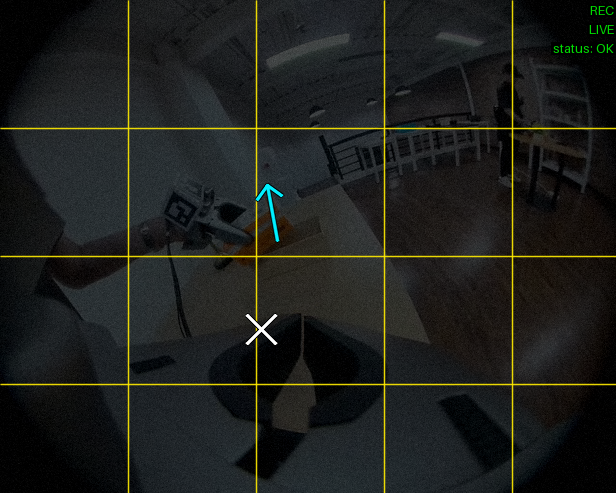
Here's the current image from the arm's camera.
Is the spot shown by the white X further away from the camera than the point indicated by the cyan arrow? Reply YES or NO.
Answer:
NO
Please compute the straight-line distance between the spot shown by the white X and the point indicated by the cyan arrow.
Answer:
about 174.6cm
